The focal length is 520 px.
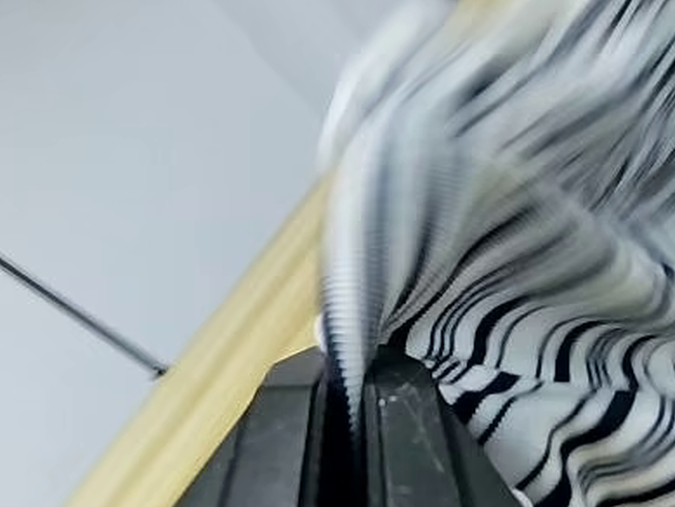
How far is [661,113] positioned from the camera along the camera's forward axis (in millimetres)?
152

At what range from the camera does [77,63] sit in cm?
125.1

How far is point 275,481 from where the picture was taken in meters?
0.06

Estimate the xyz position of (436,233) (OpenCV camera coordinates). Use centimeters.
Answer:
(1.9, -0.4, 9.9)

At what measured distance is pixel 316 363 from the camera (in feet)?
0.25

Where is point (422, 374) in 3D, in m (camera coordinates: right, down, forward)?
(0.012, 0.018, 0.074)

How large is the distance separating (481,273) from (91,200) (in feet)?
4.13

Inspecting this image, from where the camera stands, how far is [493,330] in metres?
0.11

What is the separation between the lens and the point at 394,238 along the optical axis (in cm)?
8.9

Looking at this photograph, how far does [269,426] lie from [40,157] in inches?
51.76

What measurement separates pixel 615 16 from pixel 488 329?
0.09 meters

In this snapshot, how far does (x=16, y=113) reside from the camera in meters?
1.20

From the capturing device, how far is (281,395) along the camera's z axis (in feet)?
0.23

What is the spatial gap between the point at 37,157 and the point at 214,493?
1.32 meters
